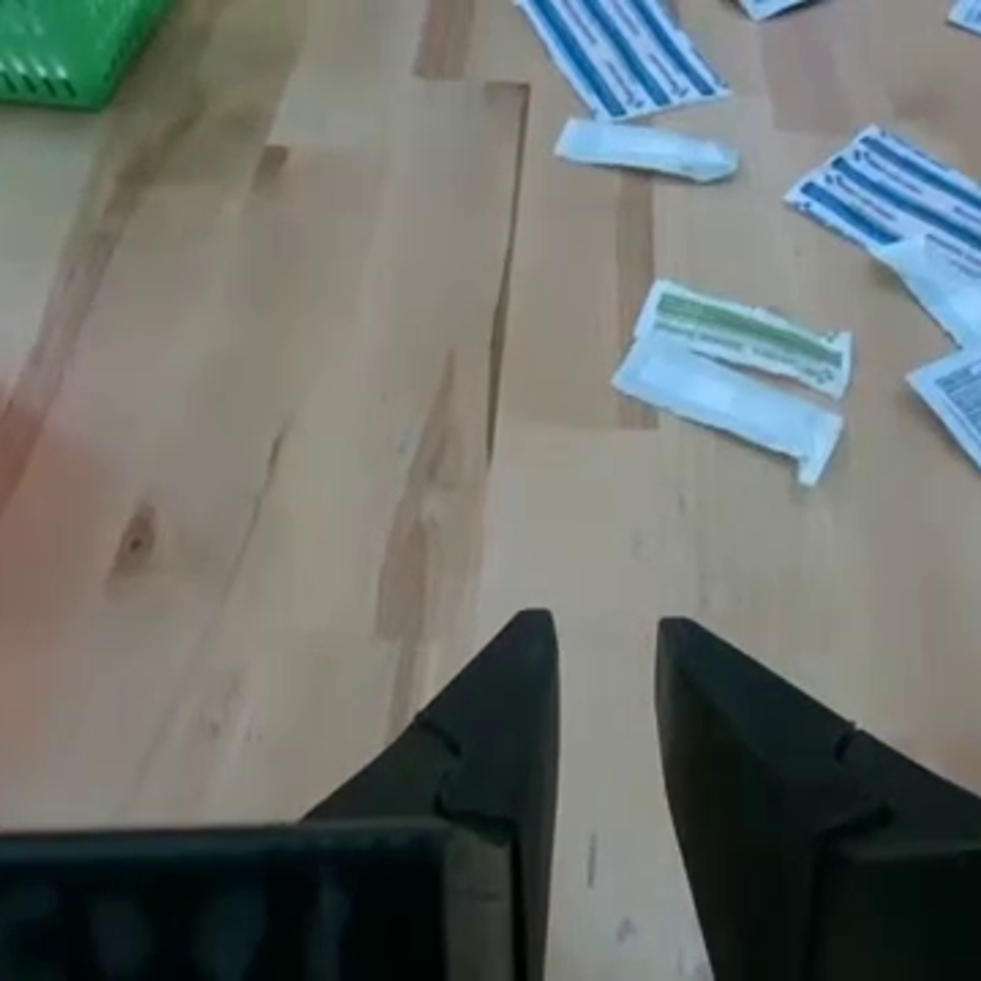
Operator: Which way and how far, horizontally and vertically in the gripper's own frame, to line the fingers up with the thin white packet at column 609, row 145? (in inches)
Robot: right: 0.6in and up: 2.6in
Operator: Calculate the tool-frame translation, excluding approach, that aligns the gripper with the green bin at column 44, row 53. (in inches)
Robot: left: 6.6in and up: 3.7in
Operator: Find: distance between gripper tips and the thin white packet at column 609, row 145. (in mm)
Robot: 235mm
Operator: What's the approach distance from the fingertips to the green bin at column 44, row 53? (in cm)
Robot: 21.6cm
